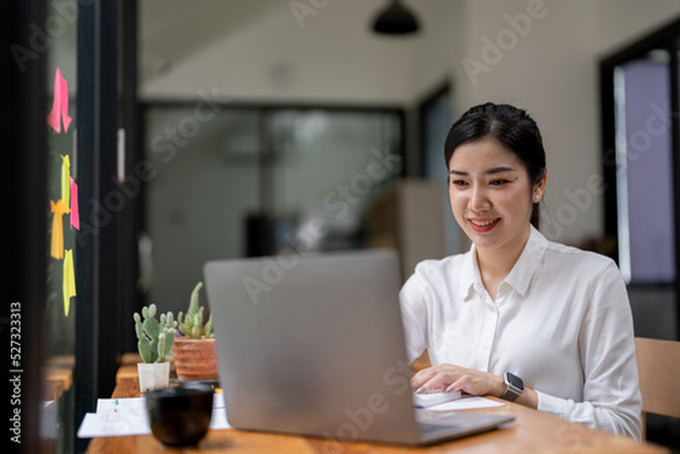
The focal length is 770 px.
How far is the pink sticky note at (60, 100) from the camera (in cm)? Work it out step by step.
Edges: (56, 68), (65, 132)
Physical span ≈ 13.2 cm
Span in pixels = √((65 − 56)² + (132 − 68)²) = 65 px
Distance from the camera = focal length × physical span / span in pixels = 770 × 13.2 / 65 = 156.4 cm
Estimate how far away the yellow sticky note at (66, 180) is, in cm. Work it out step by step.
Edges: (67, 154), (67, 206)
Physical span ≈ 10.7 cm
Span in pixels = 206 − 154 = 52 px
Distance from the camera = focal length × physical span / span in pixels = 770 × 10.7 / 52 = 158.4 cm
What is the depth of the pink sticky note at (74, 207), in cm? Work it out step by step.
Edges: (74, 179), (74, 228)
Physical span ≈ 10.9 cm
Span in pixels = 228 − 179 = 49 px
Distance from the camera = focal length × physical span / span in pixels = 770 × 10.9 / 49 = 171.3 cm
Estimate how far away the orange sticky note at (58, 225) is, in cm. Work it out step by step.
Edges: (59, 199), (60, 260)
Physical span ≈ 11.6 cm
Span in pixels = √((60 − 59)² + (260 − 199)²) = 61 px
Distance from the camera = focal length × physical span / span in pixels = 770 × 11.6 / 61 = 146.4 cm
